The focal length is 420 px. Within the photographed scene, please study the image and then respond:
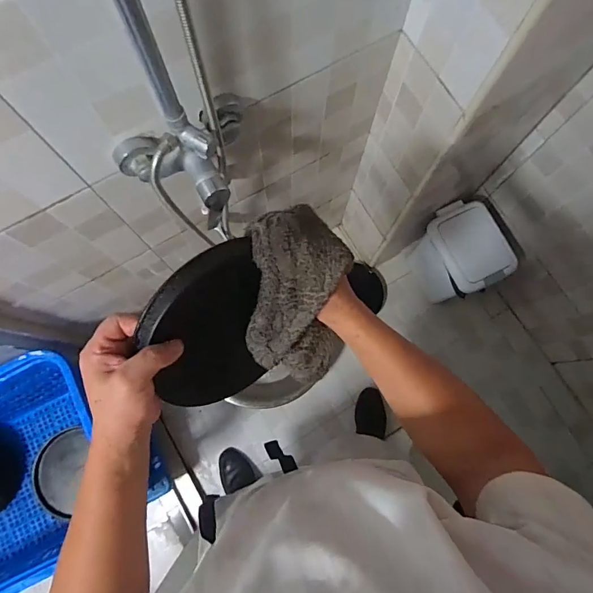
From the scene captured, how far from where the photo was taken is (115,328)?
40.8cm

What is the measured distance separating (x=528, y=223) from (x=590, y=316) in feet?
1.058

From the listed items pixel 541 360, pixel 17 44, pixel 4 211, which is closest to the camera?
pixel 17 44

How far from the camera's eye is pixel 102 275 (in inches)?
37.47

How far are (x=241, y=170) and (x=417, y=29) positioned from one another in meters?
0.397

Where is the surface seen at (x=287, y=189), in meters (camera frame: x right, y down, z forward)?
(-0.025, -0.283, 1.106)

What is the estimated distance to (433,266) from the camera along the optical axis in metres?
1.451

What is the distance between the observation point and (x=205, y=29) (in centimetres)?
51.6

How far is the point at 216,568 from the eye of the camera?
36.1 cm

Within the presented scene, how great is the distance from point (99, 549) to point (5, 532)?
1.099 m

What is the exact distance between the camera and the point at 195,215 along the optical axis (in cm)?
77.7

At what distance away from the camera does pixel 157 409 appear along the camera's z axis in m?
0.436

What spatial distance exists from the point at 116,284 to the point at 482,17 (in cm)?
88.8

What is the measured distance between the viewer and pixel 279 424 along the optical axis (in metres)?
1.417

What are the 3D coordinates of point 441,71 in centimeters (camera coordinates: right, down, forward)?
(24.9, -38.7, 71.7)

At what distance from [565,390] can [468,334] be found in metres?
0.353

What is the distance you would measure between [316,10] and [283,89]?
0.140 metres

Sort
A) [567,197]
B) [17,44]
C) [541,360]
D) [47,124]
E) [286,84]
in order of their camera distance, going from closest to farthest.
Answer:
[17,44]
[47,124]
[286,84]
[567,197]
[541,360]

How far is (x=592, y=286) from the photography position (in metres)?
1.163

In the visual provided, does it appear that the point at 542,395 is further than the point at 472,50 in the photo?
Yes

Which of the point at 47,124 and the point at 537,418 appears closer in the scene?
the point at 47,124

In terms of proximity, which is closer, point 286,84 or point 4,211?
point 4,211

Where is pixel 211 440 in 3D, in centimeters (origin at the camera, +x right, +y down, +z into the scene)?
(-28.1, 47.6, 137.6)
